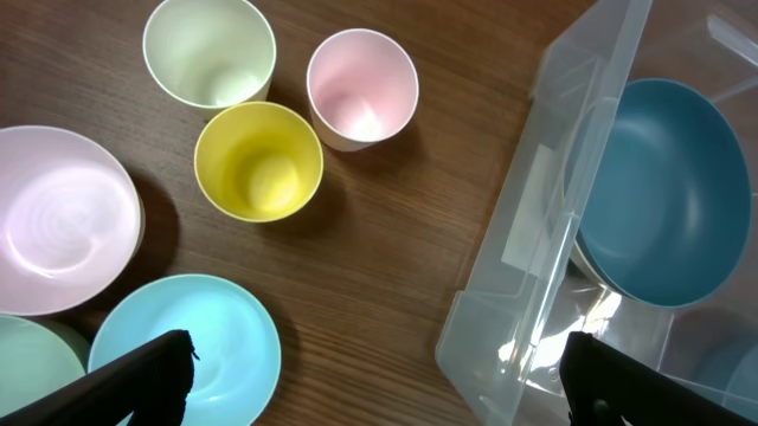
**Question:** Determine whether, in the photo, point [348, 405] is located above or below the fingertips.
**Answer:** In the photo, point [348, 405] is below the fingertips.

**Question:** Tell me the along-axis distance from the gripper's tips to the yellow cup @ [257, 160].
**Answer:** 230 millimeters ahead.

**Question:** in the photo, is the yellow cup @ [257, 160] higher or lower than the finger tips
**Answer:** The yellow cup @ [257, 160] is higher in the photo.

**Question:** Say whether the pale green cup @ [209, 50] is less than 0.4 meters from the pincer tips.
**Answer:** Yes.

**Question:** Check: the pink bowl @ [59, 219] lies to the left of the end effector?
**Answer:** Yes.

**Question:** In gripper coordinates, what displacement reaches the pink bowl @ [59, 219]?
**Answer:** In the end effector's frame, the offset from the fingertips to the pink bowl @ [59, 219] is 236 millimeters to the left, 55 millimeters down and 178 millimeters forward.

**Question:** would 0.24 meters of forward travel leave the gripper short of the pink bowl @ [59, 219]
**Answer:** No.

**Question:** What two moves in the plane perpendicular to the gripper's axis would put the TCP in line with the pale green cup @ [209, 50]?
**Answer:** You'd move 130 millimeters to the left and 56 millimeters up.

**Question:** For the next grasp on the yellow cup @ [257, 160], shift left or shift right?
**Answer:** Left, no doubt.

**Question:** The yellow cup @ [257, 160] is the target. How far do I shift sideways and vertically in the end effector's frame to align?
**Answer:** In the gripper's own frame, pointing the fingers straight at the yellow cup @ [257, 160] calls for a shift of 100 millimeters to the left and 27 millimeters down.

